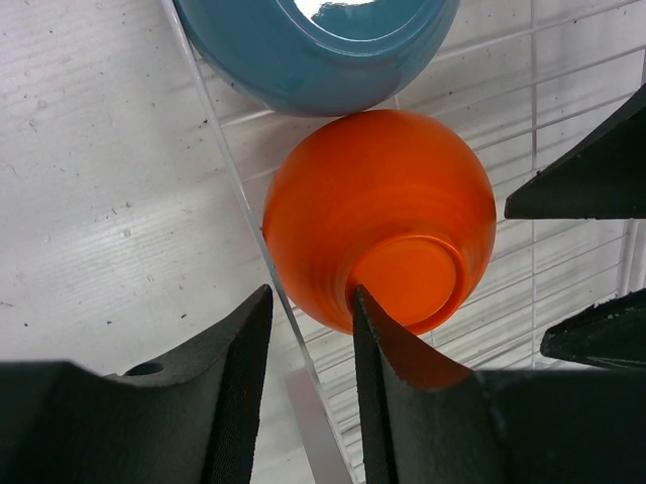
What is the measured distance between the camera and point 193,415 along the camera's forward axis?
6.4 cm

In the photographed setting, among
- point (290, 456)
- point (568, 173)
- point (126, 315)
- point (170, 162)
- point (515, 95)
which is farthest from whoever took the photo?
point (290, 456)

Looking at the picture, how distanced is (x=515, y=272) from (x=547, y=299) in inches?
2.33

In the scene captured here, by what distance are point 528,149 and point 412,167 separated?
183mm

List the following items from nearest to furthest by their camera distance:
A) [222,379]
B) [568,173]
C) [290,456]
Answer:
[222,379], [568,173], [290,456]

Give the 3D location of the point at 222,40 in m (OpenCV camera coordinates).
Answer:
(-0.036, -0.068, 0.130)

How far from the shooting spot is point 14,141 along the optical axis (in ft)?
0.61

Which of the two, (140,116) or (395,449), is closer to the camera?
(395,449)

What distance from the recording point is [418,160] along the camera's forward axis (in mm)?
150

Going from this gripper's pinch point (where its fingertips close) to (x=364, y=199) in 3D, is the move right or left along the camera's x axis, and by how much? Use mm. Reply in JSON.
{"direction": "right", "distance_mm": 21}

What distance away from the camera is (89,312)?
22.9 centimetres

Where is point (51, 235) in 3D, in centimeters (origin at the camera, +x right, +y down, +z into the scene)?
(-14.7, -0.5, 20.6)

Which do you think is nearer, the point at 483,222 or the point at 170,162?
the point at 483,222

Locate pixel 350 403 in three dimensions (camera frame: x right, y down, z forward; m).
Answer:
(0.018, 0.133, 0.330)

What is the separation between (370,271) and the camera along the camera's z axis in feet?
0.48

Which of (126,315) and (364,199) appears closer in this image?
(364,199)

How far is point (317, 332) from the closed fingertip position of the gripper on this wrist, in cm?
14.6

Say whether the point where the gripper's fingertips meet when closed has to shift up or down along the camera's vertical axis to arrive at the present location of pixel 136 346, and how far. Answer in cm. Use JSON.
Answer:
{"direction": "down", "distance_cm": 4.0}

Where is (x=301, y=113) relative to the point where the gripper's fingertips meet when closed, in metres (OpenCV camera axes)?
(-0.003, -0.076, 0.006)

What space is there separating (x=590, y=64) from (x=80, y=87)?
0.32 m

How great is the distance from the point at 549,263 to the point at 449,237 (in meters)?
0.24

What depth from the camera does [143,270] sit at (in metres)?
0.23

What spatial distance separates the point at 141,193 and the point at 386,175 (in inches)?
5.49

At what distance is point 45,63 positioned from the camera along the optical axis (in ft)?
0.58

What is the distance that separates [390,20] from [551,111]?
0.20 meters

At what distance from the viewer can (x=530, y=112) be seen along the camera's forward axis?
27.2 centimetres

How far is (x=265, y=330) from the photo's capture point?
0.446 feet
